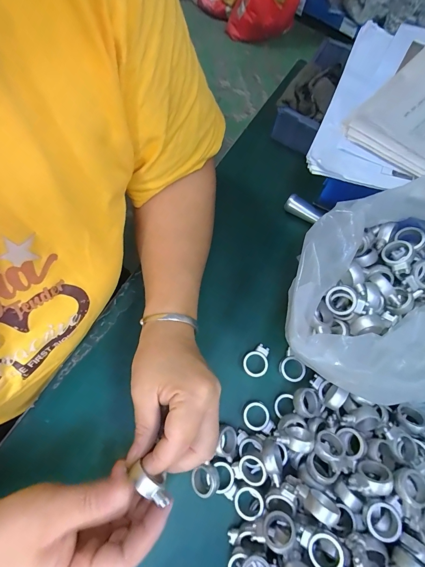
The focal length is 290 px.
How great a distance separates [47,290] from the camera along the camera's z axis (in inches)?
8.19

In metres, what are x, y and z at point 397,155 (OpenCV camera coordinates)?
(0.174, -0.120, 0.275)

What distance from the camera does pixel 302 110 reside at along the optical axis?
352mm

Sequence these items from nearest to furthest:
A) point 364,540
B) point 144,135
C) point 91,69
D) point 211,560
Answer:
point 91,69, point 144,135, point 364,540, point 211,560

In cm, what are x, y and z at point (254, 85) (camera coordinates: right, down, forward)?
(23.9, -112.4, 166.2)

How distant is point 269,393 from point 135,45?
0.973ft

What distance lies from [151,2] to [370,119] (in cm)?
22.5

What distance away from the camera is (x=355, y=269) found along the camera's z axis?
0.26 m

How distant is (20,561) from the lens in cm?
17.1

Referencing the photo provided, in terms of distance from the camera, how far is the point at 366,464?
253 mm

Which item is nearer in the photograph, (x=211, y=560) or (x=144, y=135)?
(x=144, y=135)

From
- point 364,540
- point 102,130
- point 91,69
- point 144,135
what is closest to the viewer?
point 91,69

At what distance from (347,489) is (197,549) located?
143mm

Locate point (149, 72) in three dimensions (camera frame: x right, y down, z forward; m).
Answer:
(-0.039, -0.131, 0.182)

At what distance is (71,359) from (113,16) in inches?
10.96

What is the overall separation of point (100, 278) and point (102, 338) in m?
0.10

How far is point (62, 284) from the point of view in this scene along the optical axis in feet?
0.70

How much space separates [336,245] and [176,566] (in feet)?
1.02

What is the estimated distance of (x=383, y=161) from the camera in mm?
276

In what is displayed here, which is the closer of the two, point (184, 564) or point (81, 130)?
point (81, 130)

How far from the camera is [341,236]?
24.6 cm

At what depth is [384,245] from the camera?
11.06 inches

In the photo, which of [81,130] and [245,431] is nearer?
[81,130]
